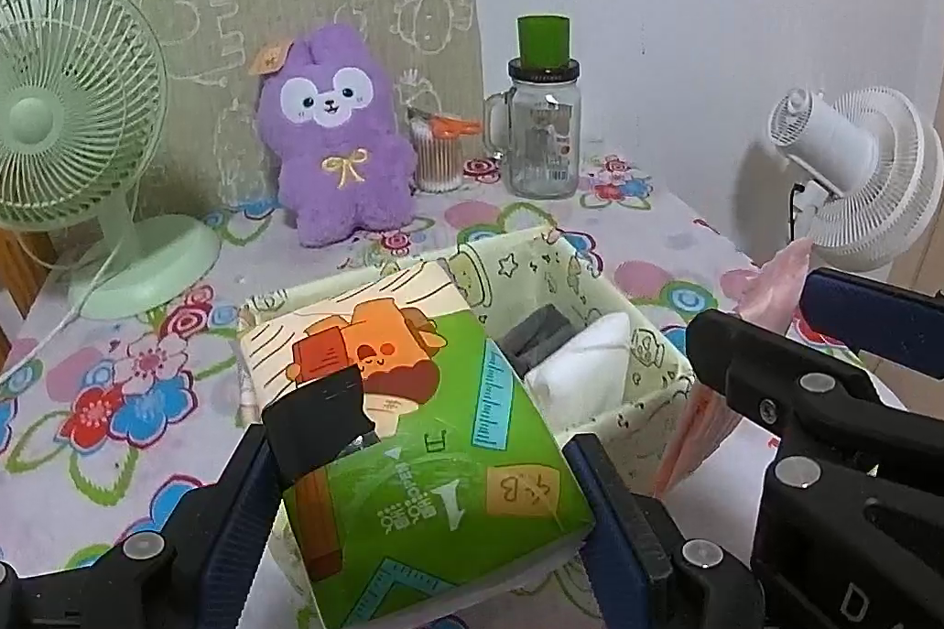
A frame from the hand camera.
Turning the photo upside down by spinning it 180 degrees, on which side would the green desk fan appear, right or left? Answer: Right.
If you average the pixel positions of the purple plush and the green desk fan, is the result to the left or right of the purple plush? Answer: Left.
